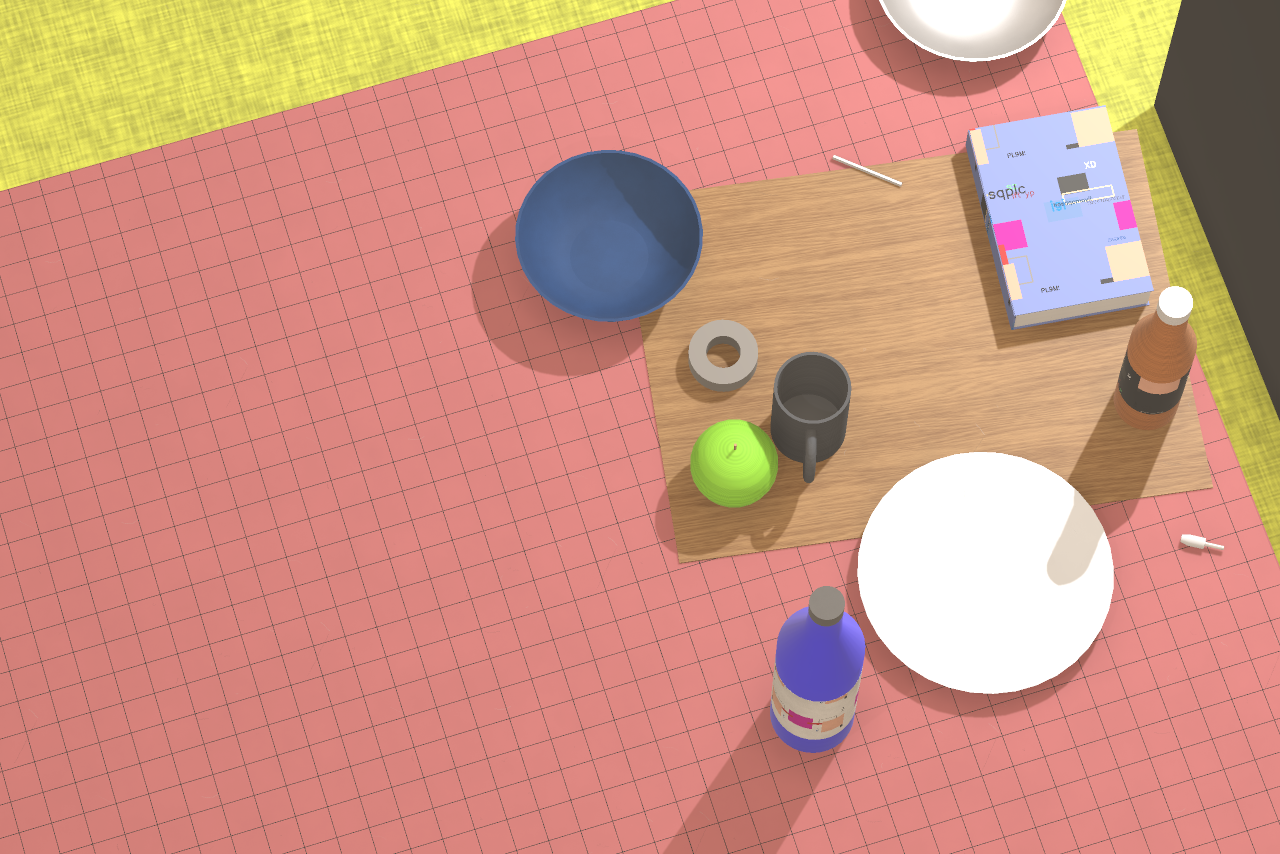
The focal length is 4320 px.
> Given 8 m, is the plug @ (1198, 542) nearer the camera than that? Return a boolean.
True
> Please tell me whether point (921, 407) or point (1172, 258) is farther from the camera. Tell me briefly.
I think point (1172, 258).
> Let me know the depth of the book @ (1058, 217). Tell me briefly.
Its depth is about 4.02 m.
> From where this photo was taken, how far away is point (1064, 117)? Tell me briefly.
Looks like 4.05 m.
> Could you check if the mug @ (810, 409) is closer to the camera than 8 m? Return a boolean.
True
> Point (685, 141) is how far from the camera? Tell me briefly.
About 4.08 m.
